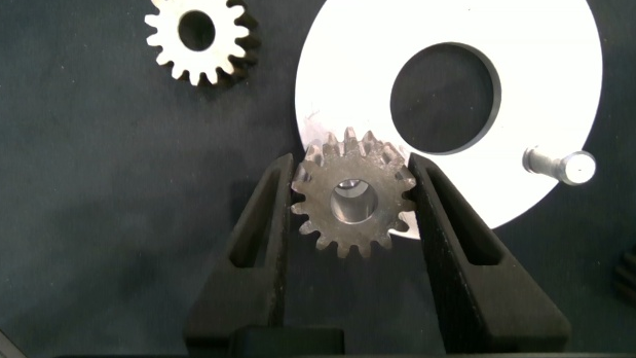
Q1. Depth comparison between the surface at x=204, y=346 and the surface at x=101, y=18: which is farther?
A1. the surface at x=101, y=18

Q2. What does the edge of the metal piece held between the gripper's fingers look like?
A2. Its edge is lined with evenly spaced teeth all the way around.

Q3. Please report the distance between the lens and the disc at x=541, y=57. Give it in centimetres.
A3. 14.5 centimeters

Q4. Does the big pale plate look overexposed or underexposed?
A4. Overexposed

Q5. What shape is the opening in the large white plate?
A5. A round hole

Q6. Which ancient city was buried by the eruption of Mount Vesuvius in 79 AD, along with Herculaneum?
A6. Pompeii

